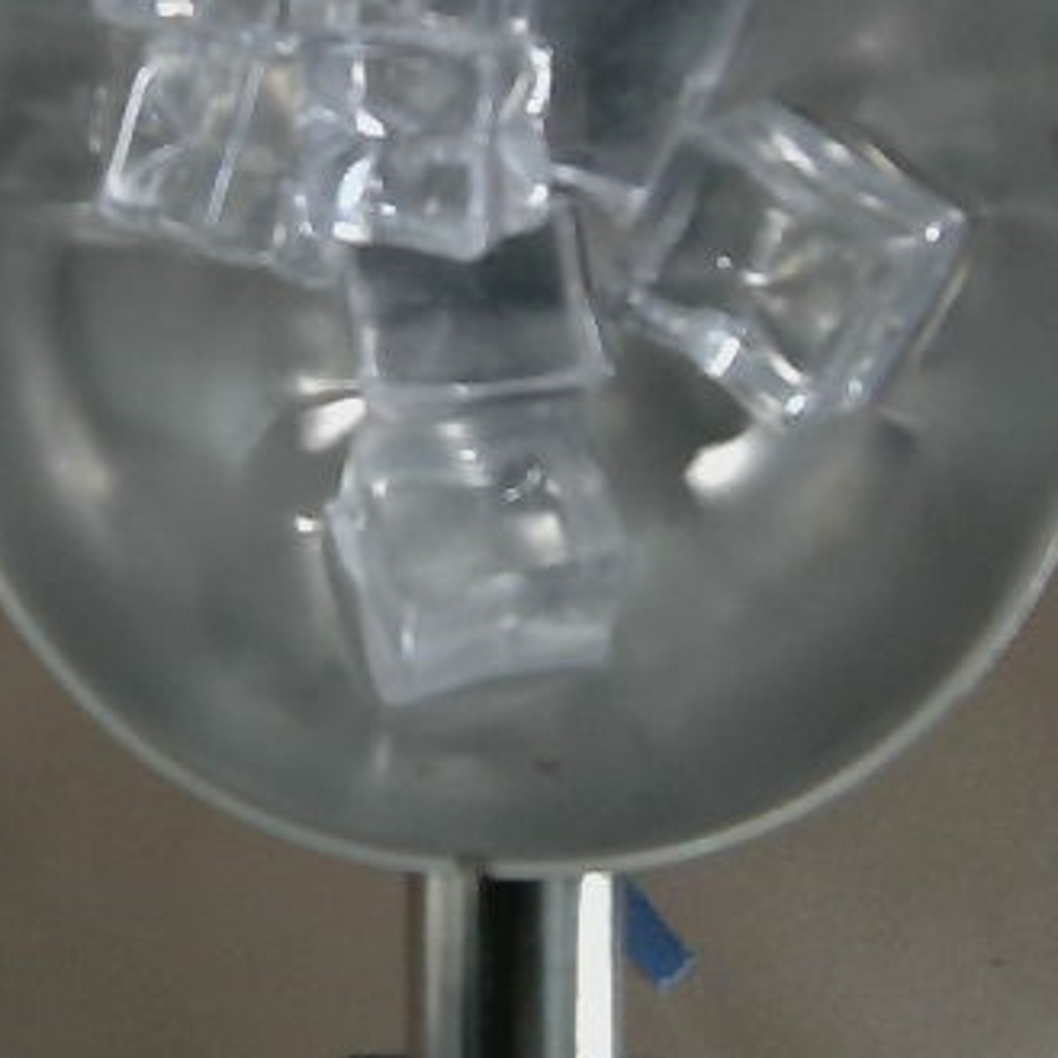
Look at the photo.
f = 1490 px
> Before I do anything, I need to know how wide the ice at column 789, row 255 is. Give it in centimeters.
2.8 centimeters.
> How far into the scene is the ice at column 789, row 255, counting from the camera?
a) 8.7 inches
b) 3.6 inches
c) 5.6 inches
c
